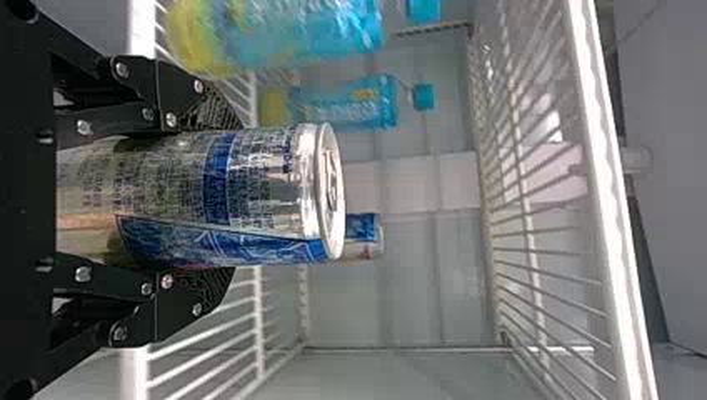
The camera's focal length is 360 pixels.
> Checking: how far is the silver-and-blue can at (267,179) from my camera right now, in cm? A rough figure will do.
12
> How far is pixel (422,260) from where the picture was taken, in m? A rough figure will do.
0.54
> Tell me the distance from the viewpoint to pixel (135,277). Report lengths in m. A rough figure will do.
0.11
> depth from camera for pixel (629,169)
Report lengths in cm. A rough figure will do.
46
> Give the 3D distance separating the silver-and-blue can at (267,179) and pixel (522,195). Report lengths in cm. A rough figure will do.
29
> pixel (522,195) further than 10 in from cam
Yes.
